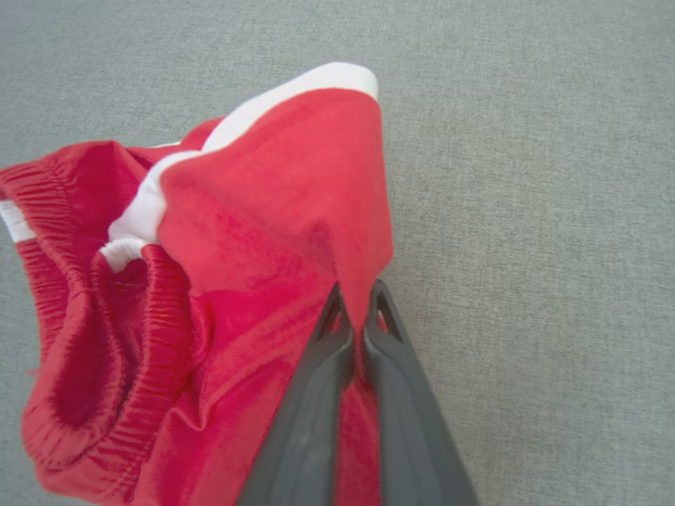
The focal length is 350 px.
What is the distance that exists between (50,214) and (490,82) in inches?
8.46

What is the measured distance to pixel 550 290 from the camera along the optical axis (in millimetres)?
145

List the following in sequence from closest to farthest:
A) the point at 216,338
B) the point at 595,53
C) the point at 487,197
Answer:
the point at 216,338
the point at 487,197
the point at 595,53

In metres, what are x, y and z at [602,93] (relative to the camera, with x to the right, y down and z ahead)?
(0.146, -0.089, 0.175)

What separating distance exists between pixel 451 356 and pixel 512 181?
90mm

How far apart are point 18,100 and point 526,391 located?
329 millimetres

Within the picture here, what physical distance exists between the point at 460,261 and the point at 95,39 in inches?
10.82

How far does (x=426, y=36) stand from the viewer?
20.4 cm

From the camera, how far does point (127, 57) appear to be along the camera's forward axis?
225mm

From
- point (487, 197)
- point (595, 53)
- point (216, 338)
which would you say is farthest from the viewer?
point (595, 53)

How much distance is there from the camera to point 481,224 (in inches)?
6.21

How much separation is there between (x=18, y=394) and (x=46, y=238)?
91mm

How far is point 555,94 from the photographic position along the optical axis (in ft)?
0.582

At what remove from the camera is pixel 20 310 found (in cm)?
18.0

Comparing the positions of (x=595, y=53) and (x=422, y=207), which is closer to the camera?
(x=422, y=207)

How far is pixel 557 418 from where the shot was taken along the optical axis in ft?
0.435

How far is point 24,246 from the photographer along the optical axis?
0.453 ft

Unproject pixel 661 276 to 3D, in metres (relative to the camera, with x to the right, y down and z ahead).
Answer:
(0.147, 0.011, 0.142)

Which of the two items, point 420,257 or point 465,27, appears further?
point 465,27

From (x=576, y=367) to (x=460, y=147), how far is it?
115 millimetres

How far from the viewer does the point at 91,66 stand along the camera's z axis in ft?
0.742

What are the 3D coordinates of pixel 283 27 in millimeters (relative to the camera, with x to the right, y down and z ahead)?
(-34, -143, 220)

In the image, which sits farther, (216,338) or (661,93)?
(661,93)
